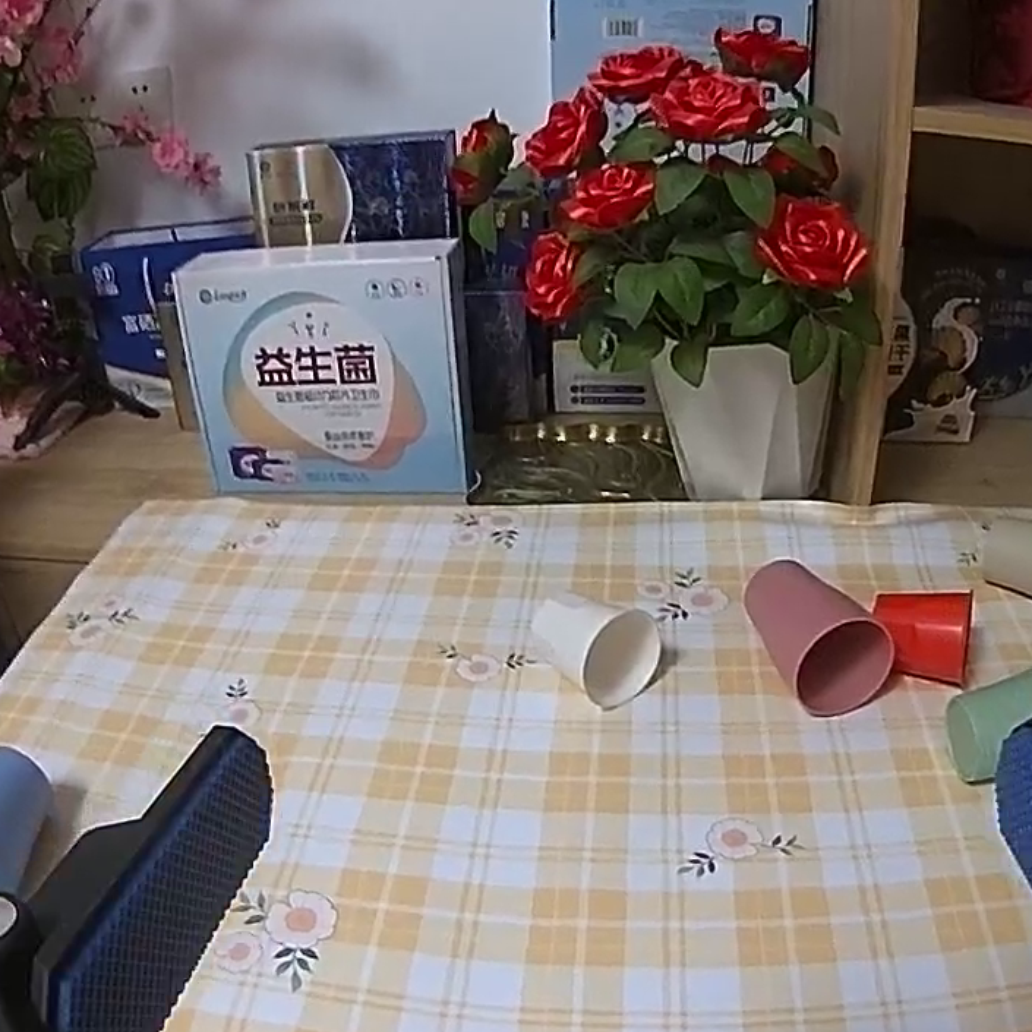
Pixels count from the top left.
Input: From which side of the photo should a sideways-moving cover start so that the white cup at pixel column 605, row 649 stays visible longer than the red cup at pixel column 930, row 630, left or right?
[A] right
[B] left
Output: A
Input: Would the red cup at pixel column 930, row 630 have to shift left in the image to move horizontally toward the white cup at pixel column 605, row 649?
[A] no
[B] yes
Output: B
